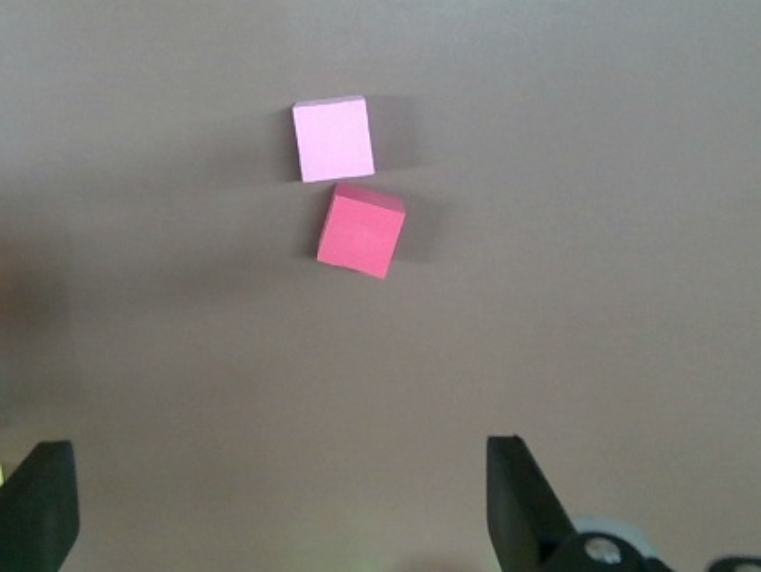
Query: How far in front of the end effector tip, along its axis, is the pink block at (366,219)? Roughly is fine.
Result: ~16 in.
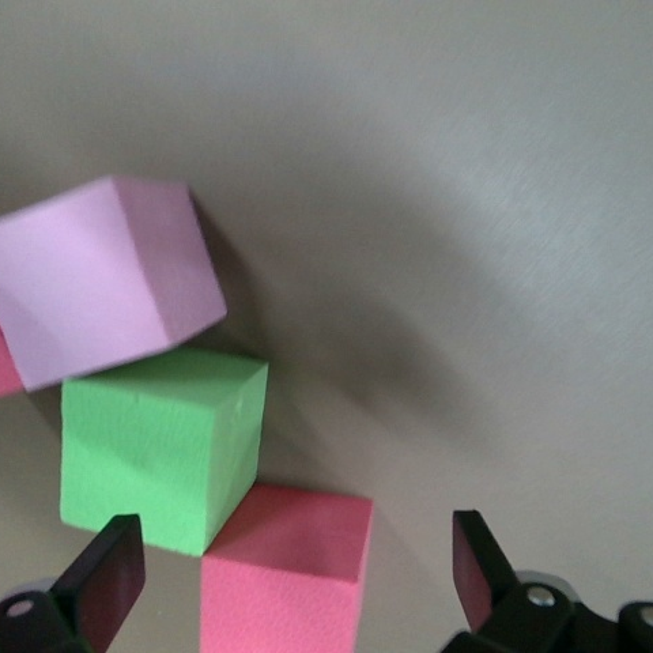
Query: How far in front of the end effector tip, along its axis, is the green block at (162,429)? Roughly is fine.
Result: ~1 in.
